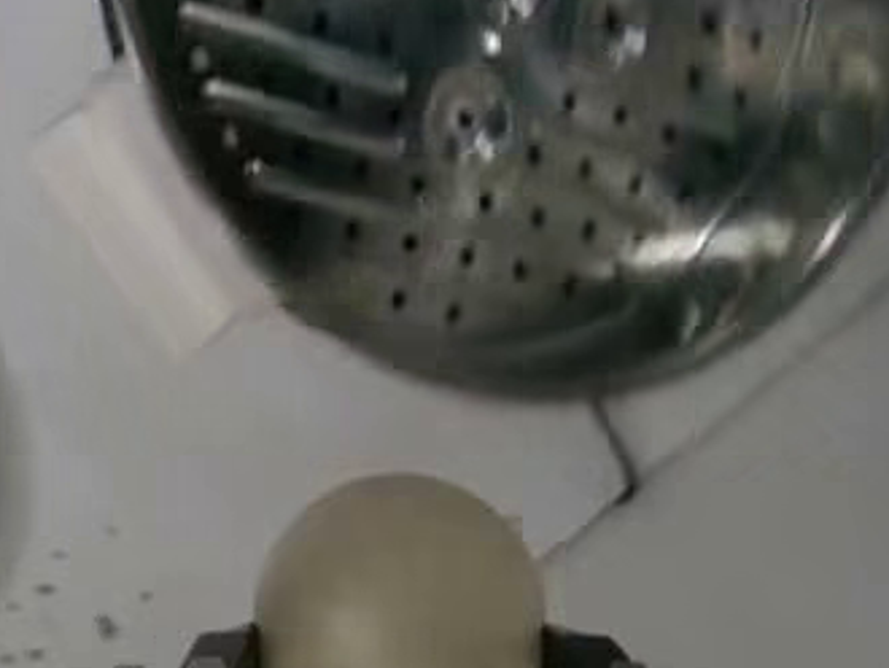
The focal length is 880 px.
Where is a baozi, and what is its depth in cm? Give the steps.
Location: (397, 599)
Opposite edges: (257, 598), (545, 602)
Apparent span = √((545 − 257)² + (602 − 598)²) = 288 px
True span ≈ 7.5 cm
Depth = focal length × true span ÷ apparent span = 880 × 7.5 ÷ 288 = 22.9 cm
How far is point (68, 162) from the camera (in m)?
0.309
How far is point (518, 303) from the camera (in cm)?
35.8
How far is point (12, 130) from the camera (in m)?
0.432
